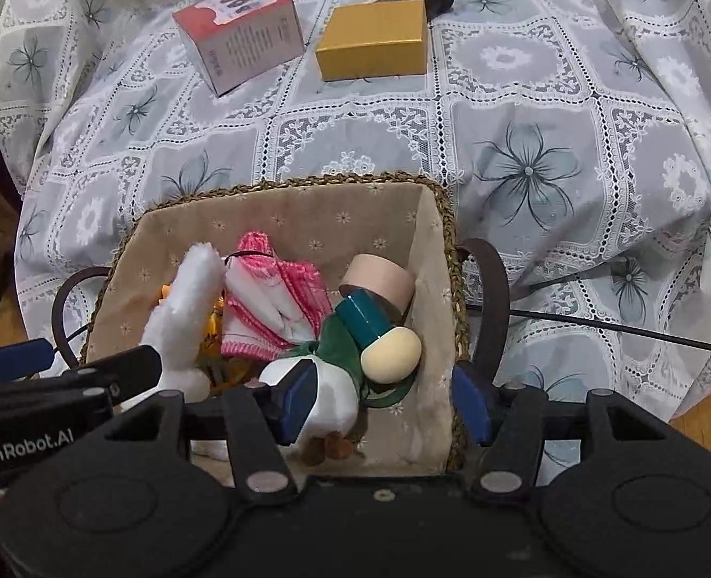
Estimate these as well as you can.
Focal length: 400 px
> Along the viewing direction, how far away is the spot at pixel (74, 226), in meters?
Approximately 0.294 m.
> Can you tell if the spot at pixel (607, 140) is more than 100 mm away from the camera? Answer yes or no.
Yes
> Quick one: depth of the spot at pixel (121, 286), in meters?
Its depth is about 0.246 m.
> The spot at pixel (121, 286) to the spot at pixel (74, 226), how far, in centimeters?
It comes to 11.6 cm.
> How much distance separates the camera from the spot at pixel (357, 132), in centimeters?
Approximately 24.8 cm.
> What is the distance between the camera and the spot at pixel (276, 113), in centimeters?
The depth is 27.5 cm.
